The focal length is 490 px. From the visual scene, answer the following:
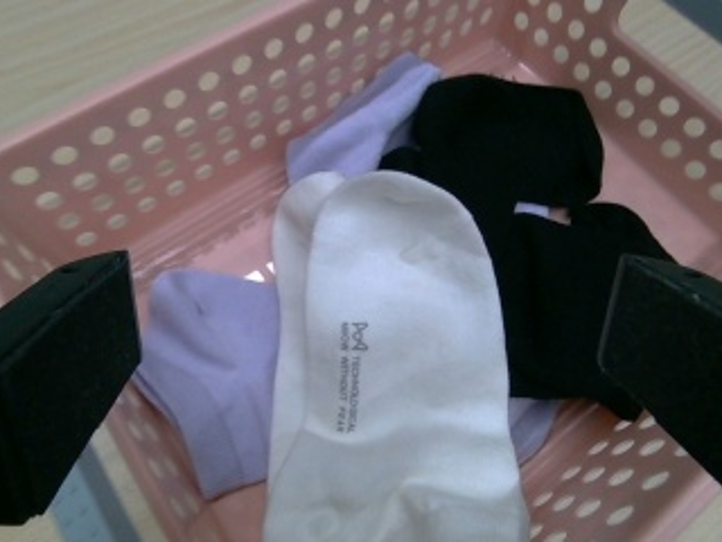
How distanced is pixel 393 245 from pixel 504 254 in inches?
1.98

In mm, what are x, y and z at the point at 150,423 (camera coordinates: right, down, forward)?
(-84, 60, 189)

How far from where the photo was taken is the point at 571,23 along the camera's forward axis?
0.26m

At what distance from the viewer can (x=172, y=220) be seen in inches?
9.22

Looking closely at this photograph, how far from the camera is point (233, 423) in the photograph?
0.657ft

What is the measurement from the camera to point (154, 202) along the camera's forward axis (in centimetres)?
21.9

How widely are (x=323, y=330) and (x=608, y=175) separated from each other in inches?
7.04

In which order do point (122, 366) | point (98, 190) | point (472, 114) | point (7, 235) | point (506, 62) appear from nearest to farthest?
point (122, 366) → point (7, 235) → point (98, 190) → point (472, 114) → point (506, 62)

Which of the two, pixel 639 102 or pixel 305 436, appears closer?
pixel 305 436

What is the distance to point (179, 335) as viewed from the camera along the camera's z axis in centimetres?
20.9

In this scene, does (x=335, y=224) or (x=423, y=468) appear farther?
(x=335, y=224)

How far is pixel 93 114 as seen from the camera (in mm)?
167

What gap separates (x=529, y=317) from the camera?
20.6 cm

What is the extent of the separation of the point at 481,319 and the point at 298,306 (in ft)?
0.26

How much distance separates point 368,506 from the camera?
181 mm

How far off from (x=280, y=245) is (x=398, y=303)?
64 millimetres

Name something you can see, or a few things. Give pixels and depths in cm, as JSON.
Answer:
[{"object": "black sock", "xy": [556, 315], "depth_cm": 20.2}, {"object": "lilac sock", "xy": [213, 362], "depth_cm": 20.9}, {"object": "white sock", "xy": [400, 373], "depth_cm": 19.5}]

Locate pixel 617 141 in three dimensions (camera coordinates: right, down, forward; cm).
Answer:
(13.8, -7.0, 27.0)
